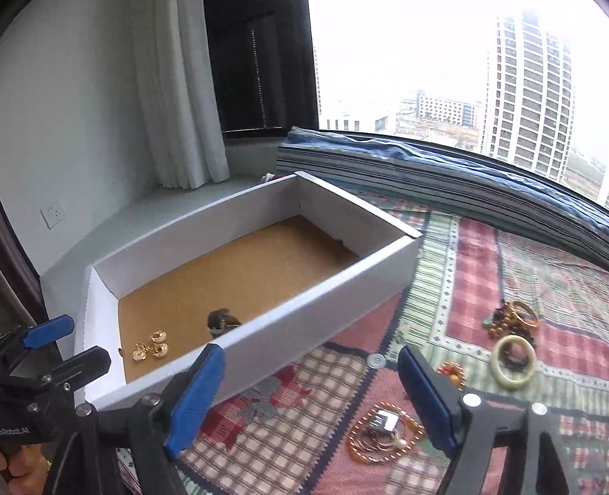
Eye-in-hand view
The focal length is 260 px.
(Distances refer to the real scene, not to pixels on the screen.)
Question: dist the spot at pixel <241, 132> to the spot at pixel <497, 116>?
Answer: approx. 90.4 centimetres

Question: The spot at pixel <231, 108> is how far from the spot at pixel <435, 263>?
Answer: approx. 92.9 centimetres

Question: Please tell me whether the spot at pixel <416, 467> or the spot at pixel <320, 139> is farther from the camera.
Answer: the spot at pixel <320, 139>

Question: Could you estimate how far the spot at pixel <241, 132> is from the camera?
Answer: approx. 95.2 centimetres

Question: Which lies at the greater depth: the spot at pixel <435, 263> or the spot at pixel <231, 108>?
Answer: the spot at pixel <231, 108>

